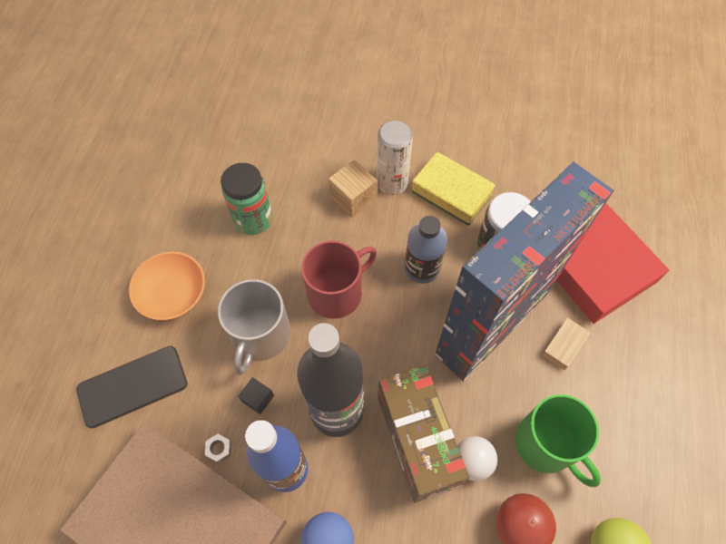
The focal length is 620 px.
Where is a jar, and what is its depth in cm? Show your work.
Position in the image: (247, 199)
Opposite edges: (227, 205), (266, 192)
Span in pixels = sqrt((266 - 227)^2 + (205 - 192)^2) = 41 px
Real span: about 6.1 cm
Distance = focal length * real span / span in pixels = 620 * 6.1 / 41 = 92.2 cm
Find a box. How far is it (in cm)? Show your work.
Position in the image: (610, 267)
Opposite edges: (572, 299), (638, 236)
Span in pixels = sqrt((638 - 572)^2 + (299 - 236)^2) = 91 px
Real span: about 14.1 cm
Distance = focal length * real span / span in pixels = 620 * 14.1 / 91 = 96.1 cm
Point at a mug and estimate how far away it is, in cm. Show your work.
Position in the image: (254, 318)
Opposite edges: (242, 281), (266, 359)
Span in pixels = sqrt((266 - 242)^2 + (359 - 281)^2) = 82 px
Real span: about 11.9 cm
Distance = focal length * real span / span in pixels = 620 * 11.9 / 82 = 90.0 cm
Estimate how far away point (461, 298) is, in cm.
70.5
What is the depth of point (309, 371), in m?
0.674
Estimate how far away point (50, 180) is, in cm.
105.5
